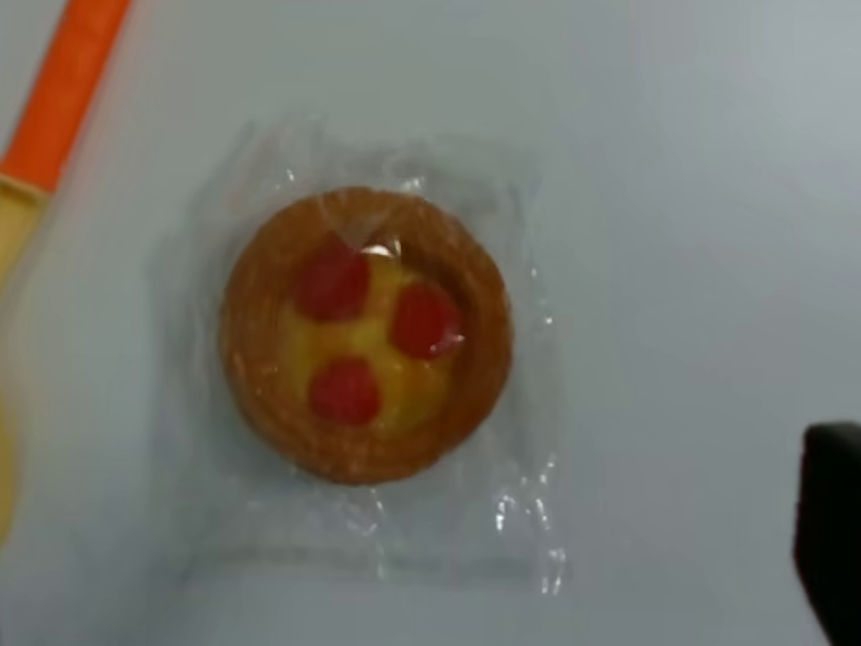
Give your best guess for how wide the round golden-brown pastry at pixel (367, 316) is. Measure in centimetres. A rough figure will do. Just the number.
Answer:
7
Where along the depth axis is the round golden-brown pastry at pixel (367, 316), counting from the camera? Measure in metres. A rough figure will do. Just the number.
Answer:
0.25
